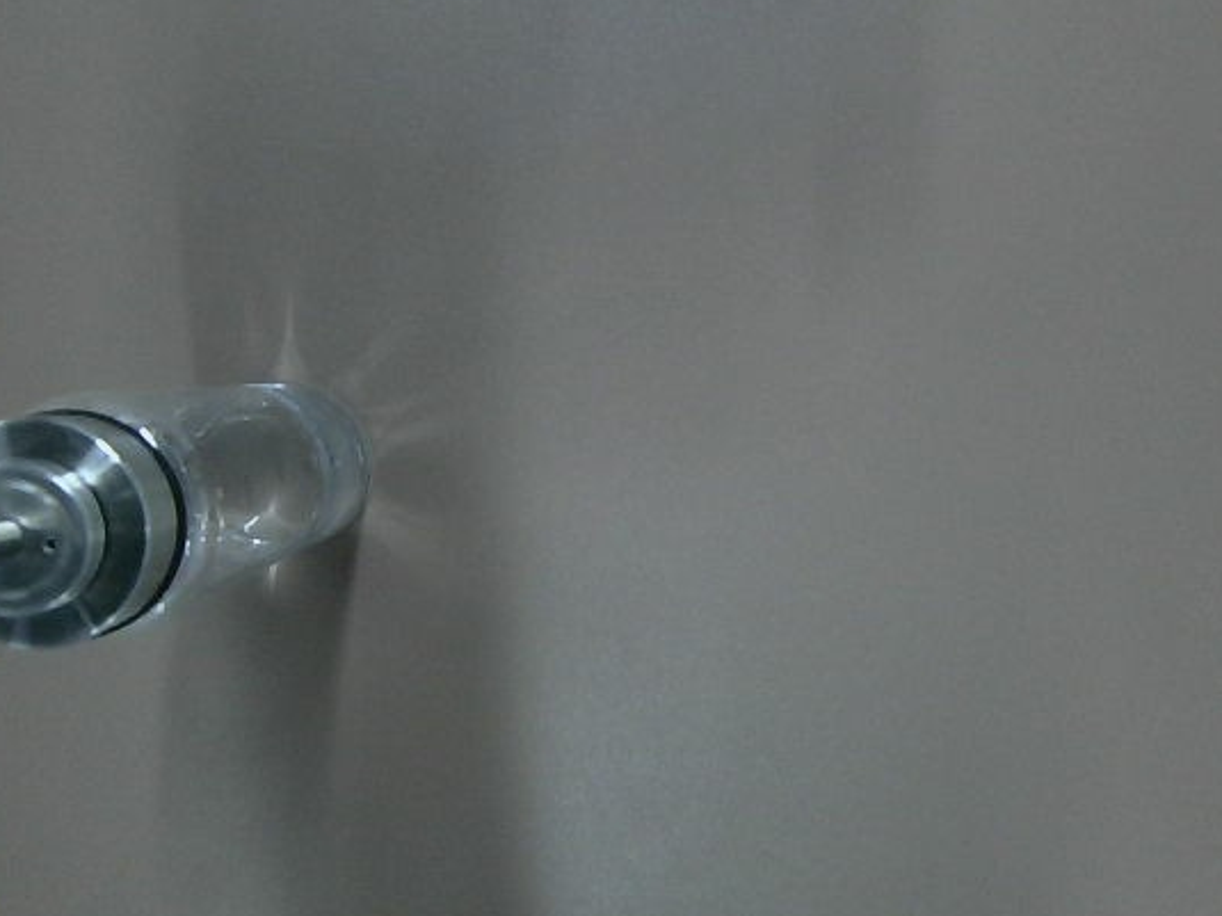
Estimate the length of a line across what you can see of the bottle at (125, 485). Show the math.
True size: about 5.0 cm
Endpoints: (104, 401), (157, 614)
Apparent size = sqrt((157 - 104)^2 + (614 - 401)^2) = 219 px
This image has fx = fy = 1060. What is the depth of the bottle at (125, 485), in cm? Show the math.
Distance from the camera = focal length * true size / apparent size = 1060 * 5.0 / 219 = 24.2 cm
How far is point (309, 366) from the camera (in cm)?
38.7
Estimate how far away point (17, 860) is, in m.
0.397
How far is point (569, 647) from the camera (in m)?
0.394
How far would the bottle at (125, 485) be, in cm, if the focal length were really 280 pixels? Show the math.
Distance from the camera = focal length * true size / apparent size = 280 * 5.0 / 219 = 6.4 cm
